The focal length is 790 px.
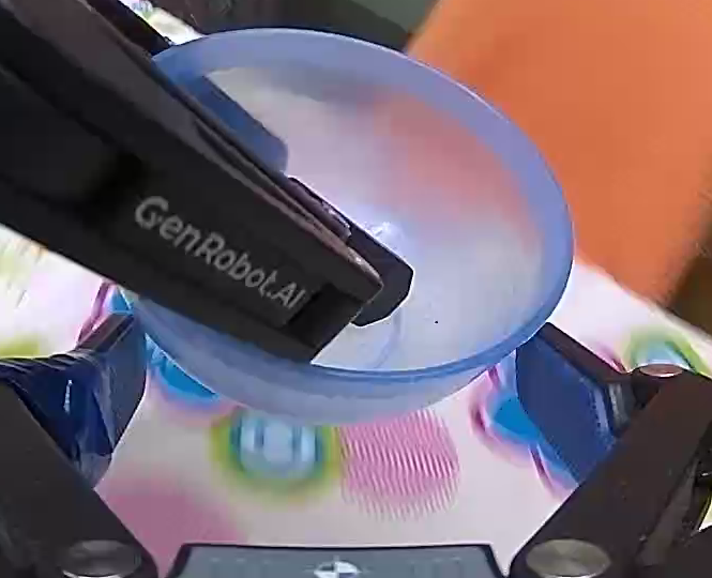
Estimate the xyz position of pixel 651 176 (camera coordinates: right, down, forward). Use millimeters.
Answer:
(293, -104, 750)

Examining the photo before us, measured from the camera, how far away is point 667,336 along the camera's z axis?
1.301ft

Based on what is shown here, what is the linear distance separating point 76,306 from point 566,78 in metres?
0.613

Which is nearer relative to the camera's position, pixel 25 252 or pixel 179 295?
pixel 179 295

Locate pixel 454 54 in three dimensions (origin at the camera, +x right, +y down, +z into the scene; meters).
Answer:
(0.109, -0.256, 0.848)

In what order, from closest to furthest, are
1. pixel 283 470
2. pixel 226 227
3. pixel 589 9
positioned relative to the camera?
pixel 226 227 < pixel 283 470 < pixel 589 9

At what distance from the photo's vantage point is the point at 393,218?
174 millimetres

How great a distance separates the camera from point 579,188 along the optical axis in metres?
0.803

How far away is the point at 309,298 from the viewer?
119 millimetres

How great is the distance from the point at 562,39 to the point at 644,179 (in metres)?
0.170

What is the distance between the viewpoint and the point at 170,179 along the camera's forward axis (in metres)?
0.095

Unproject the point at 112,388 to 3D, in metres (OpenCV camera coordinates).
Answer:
(-0.038, 0.017, 0.123)

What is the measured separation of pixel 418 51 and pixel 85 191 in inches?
32.42

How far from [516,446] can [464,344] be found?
19.8 cm

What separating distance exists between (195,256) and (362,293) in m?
0.029

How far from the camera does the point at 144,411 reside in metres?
0.301

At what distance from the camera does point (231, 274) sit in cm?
10.9

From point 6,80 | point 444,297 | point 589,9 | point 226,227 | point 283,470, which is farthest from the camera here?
point 589,9

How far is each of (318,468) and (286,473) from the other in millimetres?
13

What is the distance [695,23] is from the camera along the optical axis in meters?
0.701

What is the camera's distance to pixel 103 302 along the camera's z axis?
33.1cm

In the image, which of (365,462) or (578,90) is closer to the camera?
(365,462)

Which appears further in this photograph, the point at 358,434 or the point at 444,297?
the point at 358,434
